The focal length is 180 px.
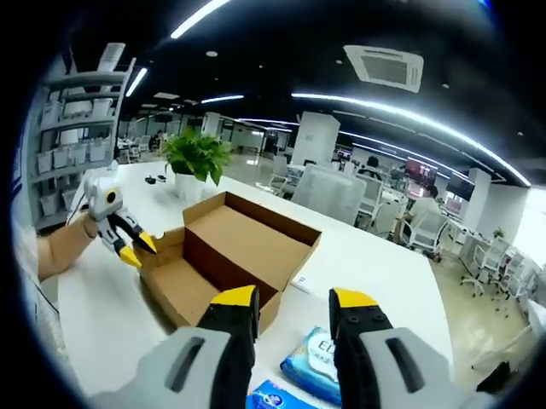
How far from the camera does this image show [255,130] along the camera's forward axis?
17.038ft

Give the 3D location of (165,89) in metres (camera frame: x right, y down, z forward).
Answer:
(-3.676, -3.545, 3.484)

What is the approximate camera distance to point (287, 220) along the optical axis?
0.416 meters

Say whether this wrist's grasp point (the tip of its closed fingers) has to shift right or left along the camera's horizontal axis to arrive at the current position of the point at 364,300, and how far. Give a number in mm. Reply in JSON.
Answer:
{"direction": "right", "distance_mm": 32}

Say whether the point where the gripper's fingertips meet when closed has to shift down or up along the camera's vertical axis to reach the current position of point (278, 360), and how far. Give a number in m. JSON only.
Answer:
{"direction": "down", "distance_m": 0.204}

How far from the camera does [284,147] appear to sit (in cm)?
523.6

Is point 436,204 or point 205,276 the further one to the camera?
point 436,204

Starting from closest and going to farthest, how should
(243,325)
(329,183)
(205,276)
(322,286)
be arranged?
(243,325) < (205,276) < (322,286) < (329,183)

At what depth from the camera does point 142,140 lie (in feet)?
12.620

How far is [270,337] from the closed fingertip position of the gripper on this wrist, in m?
0.234

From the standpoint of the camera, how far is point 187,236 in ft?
1.266

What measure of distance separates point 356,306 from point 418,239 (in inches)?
102.31

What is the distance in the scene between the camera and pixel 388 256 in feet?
2.229

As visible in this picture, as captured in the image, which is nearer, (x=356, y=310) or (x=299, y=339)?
(x=356, y=310)

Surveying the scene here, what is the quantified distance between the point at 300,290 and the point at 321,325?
0.111 metres

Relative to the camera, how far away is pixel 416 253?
75.5cm

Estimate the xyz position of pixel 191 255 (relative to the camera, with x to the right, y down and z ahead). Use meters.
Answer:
(-0.241, 0.119, 0.389)

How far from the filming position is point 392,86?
2.012 metres

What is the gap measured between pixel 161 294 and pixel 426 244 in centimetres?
275.9

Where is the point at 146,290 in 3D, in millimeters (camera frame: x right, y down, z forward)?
(-301, 177, 258)

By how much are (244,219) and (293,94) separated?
4301 mm

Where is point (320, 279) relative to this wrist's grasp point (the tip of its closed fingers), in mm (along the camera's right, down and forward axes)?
(78, 147, 339)

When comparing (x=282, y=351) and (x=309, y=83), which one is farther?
(x=309, y=83)

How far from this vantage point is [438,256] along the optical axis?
2.379 m

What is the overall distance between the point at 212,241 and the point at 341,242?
1.771ft

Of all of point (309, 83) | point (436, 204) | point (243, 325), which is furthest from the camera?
point (309, 83)

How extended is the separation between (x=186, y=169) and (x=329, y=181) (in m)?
0.868
